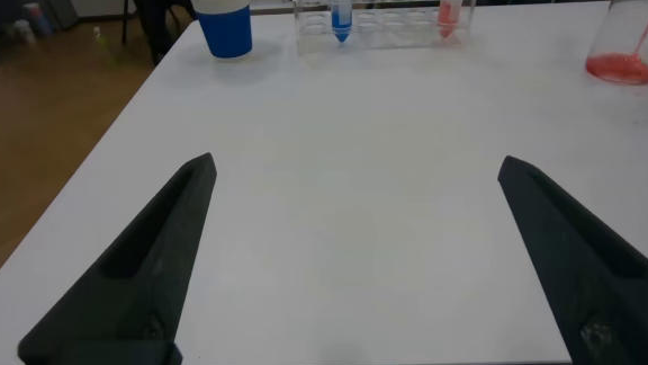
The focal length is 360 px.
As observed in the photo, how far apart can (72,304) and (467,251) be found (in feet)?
0.784

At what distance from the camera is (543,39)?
512mm

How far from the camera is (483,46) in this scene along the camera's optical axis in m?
0.506

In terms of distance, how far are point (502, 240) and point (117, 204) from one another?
31.2 cm

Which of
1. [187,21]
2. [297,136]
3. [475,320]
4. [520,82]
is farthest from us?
[187,21]

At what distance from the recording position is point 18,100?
1949mm

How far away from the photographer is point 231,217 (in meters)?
0.294

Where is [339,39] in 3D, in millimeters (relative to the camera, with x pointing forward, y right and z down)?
(509, 21, -200)

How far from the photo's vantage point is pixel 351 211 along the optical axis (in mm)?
292

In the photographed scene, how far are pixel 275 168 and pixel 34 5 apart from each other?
3.094 metres

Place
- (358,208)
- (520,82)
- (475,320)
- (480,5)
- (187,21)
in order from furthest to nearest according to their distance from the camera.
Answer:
(187,21) > (480,5) > (520,82) > (358,208) > (475,320)

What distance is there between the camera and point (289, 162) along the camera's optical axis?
1.119ft

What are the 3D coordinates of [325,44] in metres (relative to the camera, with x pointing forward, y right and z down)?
(0.526, 0.003, -0.200)

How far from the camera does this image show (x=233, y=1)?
0.447 metres

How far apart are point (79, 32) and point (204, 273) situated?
3.186m

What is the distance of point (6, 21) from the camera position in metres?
2.614

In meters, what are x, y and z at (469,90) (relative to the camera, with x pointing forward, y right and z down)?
(0.420, 0.170, -0.107)

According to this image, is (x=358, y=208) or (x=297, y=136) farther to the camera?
(x=297, y=136)

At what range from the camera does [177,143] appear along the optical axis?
372 millimetres

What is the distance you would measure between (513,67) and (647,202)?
0.781 feet

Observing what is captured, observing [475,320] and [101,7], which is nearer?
[475,320]

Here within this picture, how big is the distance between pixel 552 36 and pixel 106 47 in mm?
2358

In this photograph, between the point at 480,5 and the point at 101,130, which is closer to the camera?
the point at 480,5
